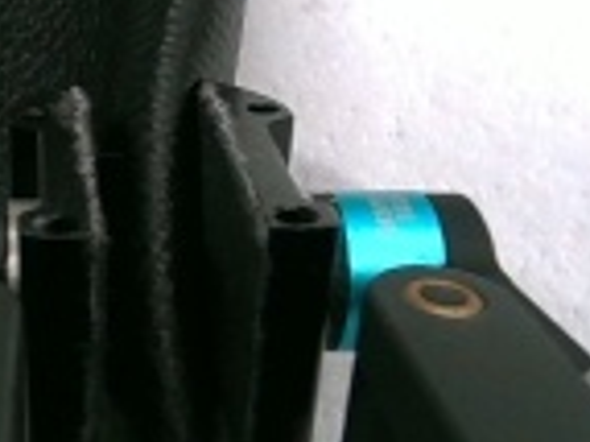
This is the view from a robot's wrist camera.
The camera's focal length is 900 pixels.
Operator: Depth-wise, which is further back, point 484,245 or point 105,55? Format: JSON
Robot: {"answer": "point 105,55"}
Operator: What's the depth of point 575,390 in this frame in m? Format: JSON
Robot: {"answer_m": 0.072}
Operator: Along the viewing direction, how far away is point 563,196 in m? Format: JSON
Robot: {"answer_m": 0.124}
